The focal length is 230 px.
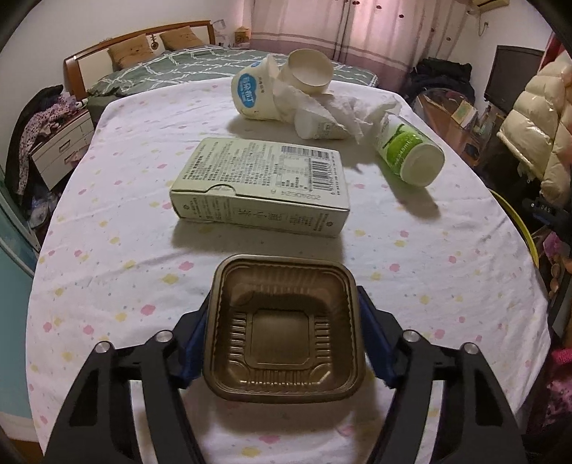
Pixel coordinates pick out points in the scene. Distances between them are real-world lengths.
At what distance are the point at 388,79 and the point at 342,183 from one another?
2905 mm

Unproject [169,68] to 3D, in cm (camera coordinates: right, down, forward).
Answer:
(-93.3, -132.5, 127.7)

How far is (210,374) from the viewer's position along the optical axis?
0.073 m

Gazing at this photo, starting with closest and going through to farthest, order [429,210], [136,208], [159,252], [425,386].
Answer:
[425,386], [159,252], [136,208], [429,210]

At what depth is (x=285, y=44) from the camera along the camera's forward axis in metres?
2.229

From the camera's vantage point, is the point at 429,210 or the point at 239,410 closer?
the point at 239,410

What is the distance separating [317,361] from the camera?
97 millimetres

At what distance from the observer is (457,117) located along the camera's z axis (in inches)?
46.99

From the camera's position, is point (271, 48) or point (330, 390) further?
point (271, 48)

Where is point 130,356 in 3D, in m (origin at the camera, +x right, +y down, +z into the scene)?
(-0.059, 0.047, 0.060)

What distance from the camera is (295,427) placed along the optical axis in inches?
3.26

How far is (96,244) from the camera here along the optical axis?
13.2 centimetres

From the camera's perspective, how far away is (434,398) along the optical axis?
0.297 feet

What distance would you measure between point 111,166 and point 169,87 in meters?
0.210

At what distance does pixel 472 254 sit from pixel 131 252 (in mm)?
298

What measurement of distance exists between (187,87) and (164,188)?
0.821 feet

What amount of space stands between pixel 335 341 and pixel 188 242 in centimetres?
11.2

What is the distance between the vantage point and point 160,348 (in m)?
0.064

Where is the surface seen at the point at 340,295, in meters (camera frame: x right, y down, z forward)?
(0.028, 0.032, 0.109)

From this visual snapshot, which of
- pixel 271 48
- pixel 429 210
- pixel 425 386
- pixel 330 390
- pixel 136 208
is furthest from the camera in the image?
pixel 271 48

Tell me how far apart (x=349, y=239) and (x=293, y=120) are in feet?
0.526

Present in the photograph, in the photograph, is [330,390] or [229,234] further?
[229,234]

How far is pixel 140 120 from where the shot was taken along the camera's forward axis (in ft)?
0.841
